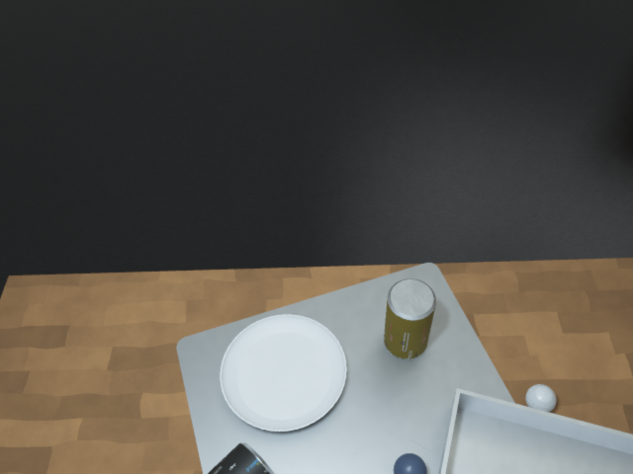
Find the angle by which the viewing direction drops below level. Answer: Around 52°.
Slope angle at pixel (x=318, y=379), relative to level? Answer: Around 0°.
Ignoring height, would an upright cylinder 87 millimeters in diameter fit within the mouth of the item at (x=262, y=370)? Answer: Yes.
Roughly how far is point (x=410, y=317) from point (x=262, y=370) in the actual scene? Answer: Around 240 millimeters.
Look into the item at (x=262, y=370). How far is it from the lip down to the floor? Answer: Around 16 millimeters.
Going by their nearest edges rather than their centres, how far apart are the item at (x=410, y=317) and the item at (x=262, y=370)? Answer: Around 65 millimeters.
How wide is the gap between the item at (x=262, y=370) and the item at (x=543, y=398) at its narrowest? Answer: Around 250 millimeters.
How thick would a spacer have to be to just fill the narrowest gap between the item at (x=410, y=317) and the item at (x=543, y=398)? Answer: Around 151 millimeters.
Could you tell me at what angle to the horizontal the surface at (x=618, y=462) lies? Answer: Around 0°.
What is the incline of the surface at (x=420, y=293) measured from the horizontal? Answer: Around 0°.
